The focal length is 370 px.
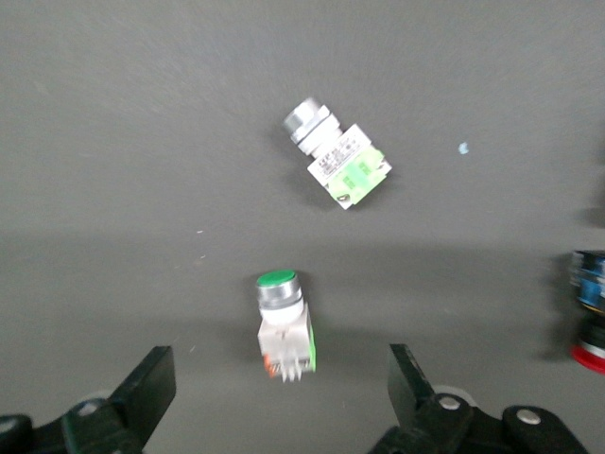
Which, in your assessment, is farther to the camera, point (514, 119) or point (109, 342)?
point (109, 342)

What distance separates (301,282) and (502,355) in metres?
0.153

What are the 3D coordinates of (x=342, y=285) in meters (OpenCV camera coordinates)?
(0.025, 0.037, 0.251)

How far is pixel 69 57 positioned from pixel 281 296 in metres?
0.196

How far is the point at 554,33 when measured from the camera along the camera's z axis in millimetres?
215

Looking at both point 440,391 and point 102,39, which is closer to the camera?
point 102,39

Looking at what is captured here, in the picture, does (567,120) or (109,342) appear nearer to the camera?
(567,120)

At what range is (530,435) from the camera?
90 mm

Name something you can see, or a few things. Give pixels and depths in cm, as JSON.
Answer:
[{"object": "upright pale-green button", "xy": [283, 323], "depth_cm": 22.5}]

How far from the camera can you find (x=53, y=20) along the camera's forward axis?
0.218 metres

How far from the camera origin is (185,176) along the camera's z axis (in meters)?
0.237

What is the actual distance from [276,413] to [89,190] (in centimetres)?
20.6

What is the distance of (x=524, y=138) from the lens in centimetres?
22.8

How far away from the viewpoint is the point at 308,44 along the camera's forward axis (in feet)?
0.719

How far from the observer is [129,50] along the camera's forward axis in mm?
221

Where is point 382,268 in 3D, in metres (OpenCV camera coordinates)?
(0.052, 0.025, 0.247)

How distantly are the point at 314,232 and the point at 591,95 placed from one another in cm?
18.9

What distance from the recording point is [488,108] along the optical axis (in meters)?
0.224
